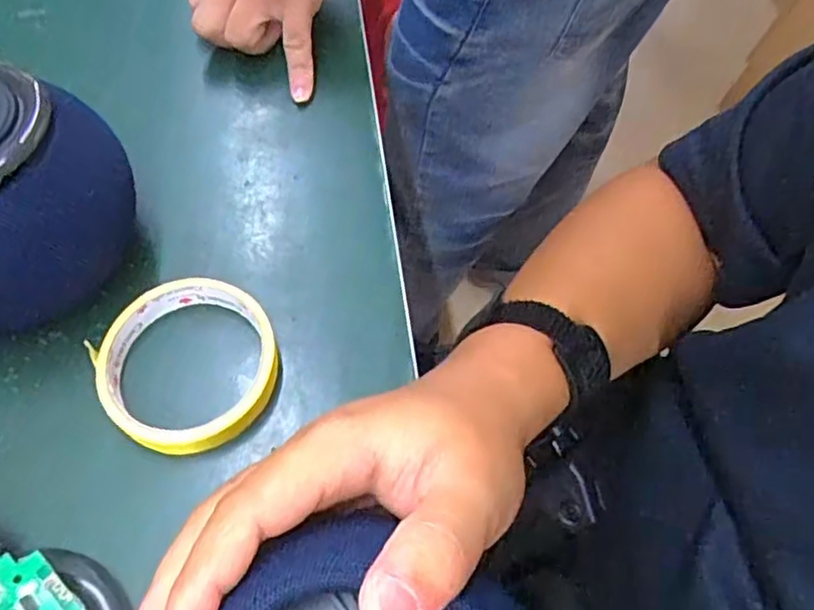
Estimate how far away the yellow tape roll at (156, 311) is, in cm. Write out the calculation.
Opposite edges: (88, 356), (280, 356)
True span: about 9.8 cm
Apparent span = 280 - 88 = 192 px
Focal length: about 660 px
Depth = focal length * true span / apparent span = 660 * 9.8 / 192 = 33.7 cm
